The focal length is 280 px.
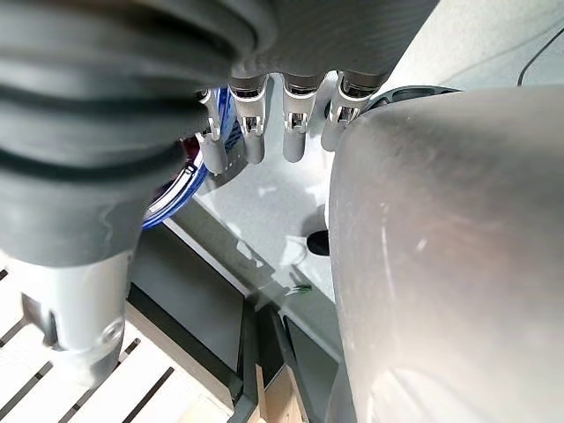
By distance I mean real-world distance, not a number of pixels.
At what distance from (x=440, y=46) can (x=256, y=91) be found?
643 millimetres

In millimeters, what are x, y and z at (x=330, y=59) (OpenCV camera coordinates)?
(17, -47, 78)

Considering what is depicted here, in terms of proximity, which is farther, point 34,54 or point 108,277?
point 108,277

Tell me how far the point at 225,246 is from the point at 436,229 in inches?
27.56

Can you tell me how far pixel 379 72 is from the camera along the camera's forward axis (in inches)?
3.60

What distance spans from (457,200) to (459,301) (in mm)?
29

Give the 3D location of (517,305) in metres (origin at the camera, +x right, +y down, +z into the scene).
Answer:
(0.058, 0.018, 0.065)

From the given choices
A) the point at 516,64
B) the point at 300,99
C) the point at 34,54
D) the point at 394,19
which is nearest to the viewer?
the point at 34,54

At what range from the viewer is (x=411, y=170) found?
0.319 feet

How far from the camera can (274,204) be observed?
0.711 m

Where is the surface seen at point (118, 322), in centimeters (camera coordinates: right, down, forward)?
(-4.8, 3.0, 9.0)

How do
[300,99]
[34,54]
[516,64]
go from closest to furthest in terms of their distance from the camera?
[34,54] < [300,99] < [516,64]

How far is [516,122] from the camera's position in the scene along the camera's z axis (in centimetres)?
8.5

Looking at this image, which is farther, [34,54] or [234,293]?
[234,293]

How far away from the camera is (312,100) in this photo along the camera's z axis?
14.6cm

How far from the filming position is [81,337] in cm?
7.8

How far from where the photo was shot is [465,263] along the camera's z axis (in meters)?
0.077

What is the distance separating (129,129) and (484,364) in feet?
0.307

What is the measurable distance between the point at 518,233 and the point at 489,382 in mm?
37

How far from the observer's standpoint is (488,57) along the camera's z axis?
0.560 meters

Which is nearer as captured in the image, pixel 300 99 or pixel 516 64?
pixel 300 99

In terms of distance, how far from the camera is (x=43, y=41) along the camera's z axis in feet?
0.123

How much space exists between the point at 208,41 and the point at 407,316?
0.300ft
